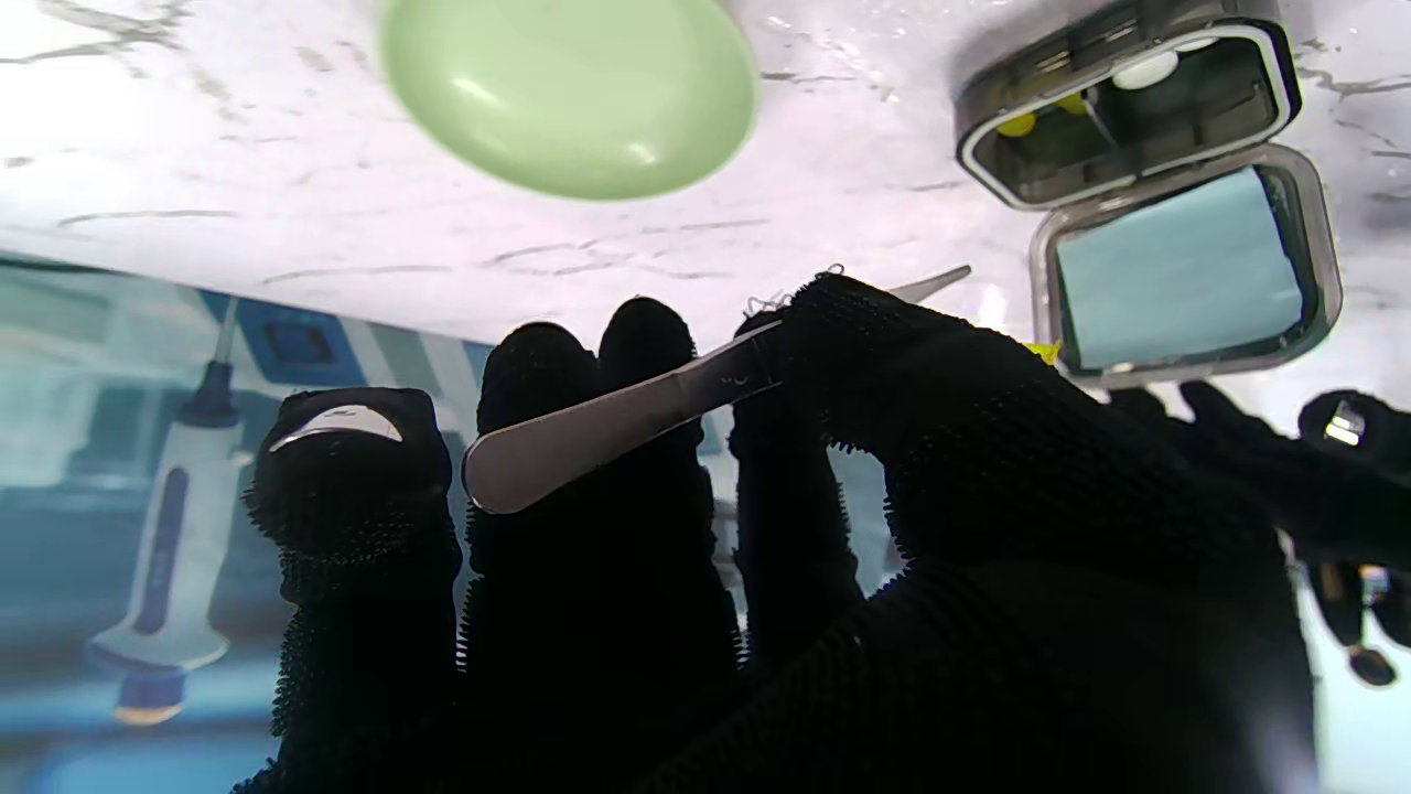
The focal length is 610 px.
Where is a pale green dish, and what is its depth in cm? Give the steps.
Pixel: (585, 95)
Edges: (401, 99), (757, 99)
Span in pixels = 757 − 401 = 356 px
Actual span ≈ 9.9 cm
Distance = focal length × actual span ÷ span in pixels = 610 × 9.9 ÷ 356 = 17.0 cm
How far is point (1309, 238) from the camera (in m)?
0.164
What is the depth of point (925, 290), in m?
0.312
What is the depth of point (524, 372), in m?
0.109
